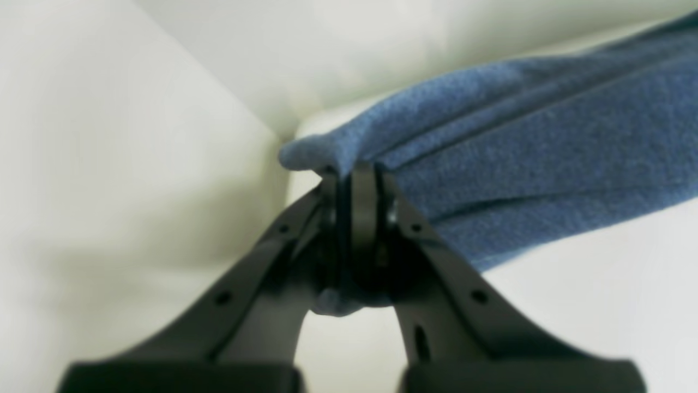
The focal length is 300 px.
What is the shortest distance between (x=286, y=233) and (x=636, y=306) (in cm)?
37.4

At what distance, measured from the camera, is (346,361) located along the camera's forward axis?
0.398 m

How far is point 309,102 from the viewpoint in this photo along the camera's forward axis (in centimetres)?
63.8

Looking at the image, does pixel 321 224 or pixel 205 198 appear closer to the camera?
pixel 321 224

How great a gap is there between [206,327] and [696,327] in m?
0.409

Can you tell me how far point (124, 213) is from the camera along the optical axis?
42.0cm

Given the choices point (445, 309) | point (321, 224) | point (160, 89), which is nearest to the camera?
point (445, 309)

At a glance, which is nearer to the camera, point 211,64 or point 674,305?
point 674,305

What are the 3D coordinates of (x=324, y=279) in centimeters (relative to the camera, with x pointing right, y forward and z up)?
(-1.0, 10.0, -2.7)

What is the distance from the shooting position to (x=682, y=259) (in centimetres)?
28.7

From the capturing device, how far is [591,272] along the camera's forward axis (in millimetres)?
318

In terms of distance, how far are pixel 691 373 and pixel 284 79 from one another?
674mm

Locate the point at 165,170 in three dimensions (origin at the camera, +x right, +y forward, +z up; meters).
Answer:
(-0.306, 0.477, 0.048)

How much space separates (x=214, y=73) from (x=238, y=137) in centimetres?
12.5

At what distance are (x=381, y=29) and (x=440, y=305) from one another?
0.536 meters

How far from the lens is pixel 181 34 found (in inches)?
19.58

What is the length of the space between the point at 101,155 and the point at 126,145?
0.117ft

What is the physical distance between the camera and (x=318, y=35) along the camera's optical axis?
1.669 ft

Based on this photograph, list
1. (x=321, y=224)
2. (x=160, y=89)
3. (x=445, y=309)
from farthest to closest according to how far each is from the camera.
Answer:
(x=160, y=89) > (x=321, y=224) > (x=445, y=309)

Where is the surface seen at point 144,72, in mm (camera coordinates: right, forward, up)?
(-327, 457, 198)

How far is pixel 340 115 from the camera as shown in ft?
2.060

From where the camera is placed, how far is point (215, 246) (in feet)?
1.780

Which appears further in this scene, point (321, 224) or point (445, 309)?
point (321, 224)
